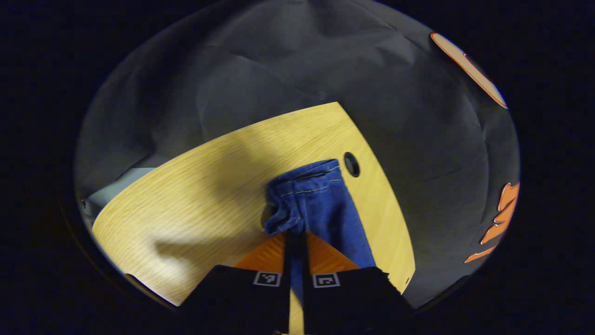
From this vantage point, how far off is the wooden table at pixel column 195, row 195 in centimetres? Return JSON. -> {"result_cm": 10.9}
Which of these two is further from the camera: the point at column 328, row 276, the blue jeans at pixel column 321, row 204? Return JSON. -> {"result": "blue jeans at pixel column 321, row 204"}
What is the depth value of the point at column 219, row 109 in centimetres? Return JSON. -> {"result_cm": 40.9}
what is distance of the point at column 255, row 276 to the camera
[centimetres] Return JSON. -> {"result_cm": 6.0}
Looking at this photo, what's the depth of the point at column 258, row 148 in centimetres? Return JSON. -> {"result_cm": 17.0}
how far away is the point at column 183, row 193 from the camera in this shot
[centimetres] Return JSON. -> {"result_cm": 10.2}
